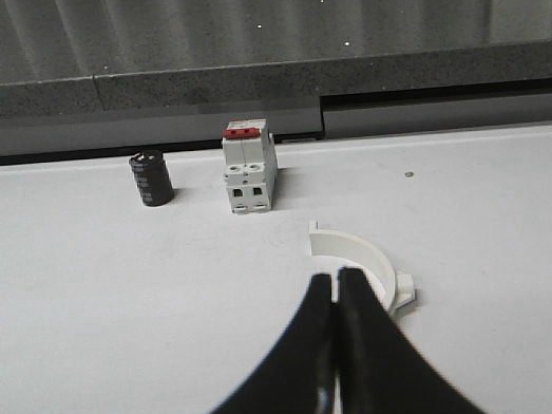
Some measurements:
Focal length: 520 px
In real life, the black cylindrical capacitor at column 149, row 166 is about 5.2 cm long.
